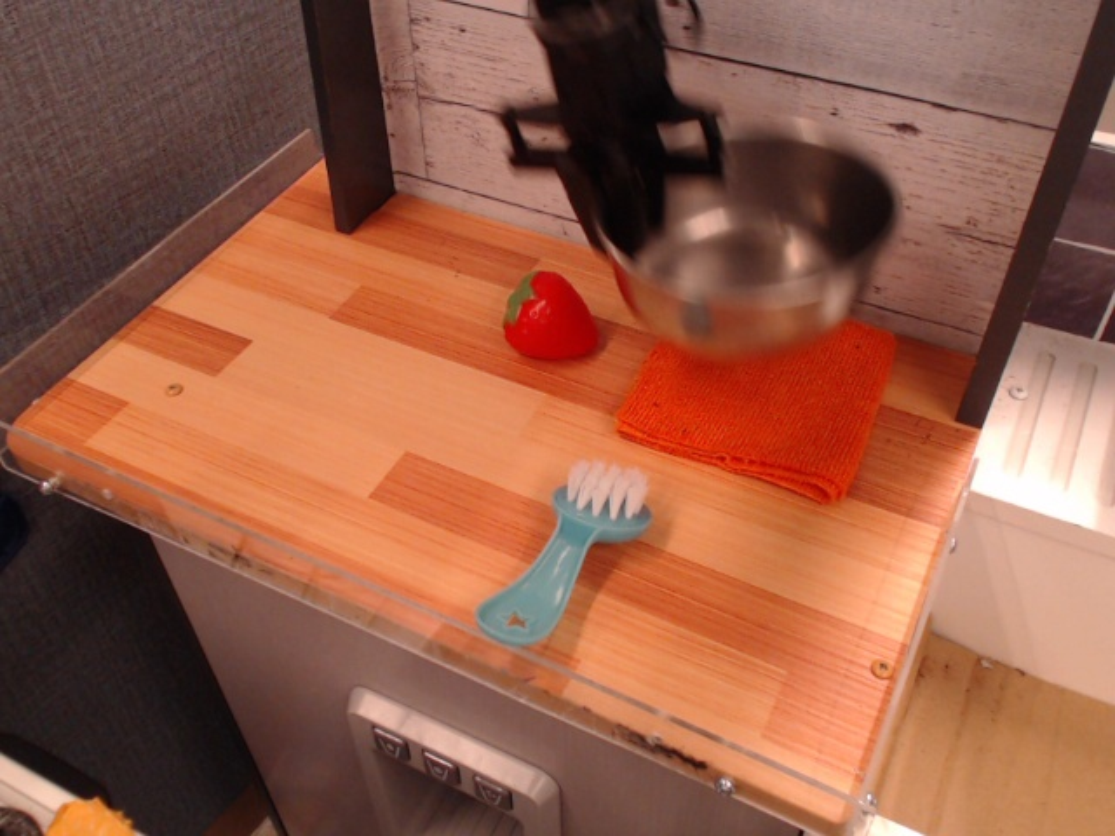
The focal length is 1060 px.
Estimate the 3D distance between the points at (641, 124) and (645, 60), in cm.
2.8
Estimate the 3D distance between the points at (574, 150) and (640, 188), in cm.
3.4
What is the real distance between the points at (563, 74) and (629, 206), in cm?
6.1
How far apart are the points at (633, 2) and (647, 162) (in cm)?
6.3
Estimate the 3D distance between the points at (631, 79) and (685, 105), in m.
0.024
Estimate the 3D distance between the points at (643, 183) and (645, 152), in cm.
1.3
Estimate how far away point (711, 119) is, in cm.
41.4
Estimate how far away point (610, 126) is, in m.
0.424
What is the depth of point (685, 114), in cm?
42.1
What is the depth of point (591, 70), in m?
0.409
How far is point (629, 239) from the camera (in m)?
0.460
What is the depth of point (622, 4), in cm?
39.9
